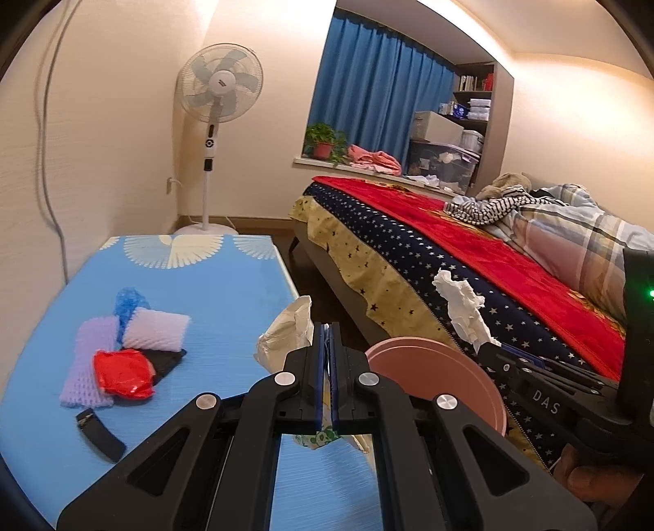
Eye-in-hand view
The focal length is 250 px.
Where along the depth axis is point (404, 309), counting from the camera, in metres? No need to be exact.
roughly 0.52 m

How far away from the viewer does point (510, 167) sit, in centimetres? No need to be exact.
roughly 209 cm

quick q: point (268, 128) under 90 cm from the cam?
no

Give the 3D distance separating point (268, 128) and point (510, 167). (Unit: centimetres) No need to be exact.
roughly 251 cm

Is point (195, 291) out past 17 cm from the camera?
yes

